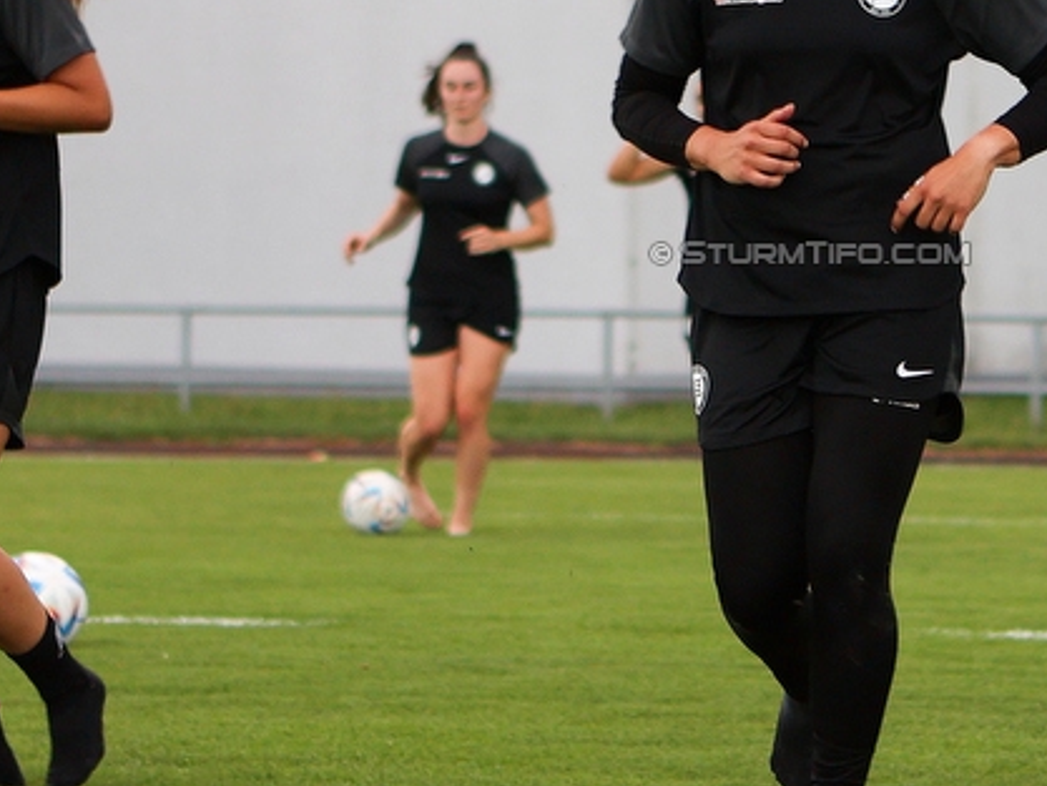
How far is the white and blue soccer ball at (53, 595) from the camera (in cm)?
977.3
